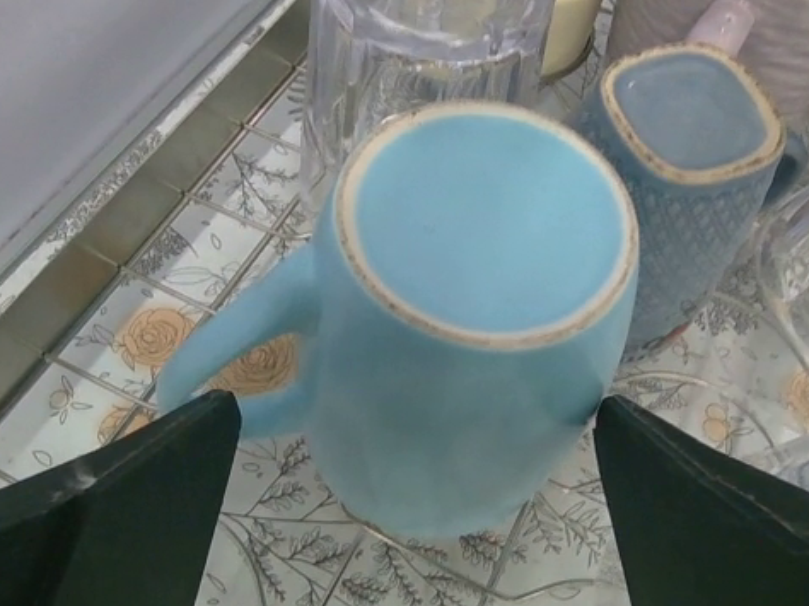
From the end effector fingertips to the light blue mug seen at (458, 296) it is 4 cm.
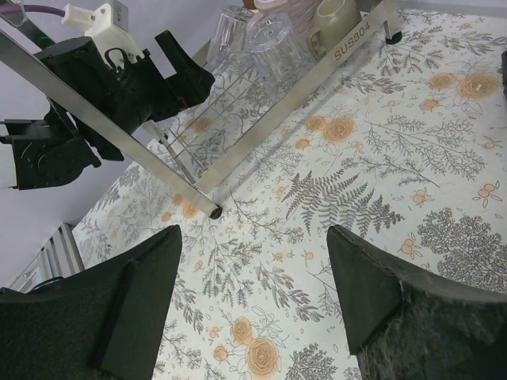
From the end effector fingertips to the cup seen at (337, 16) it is 37 cm.
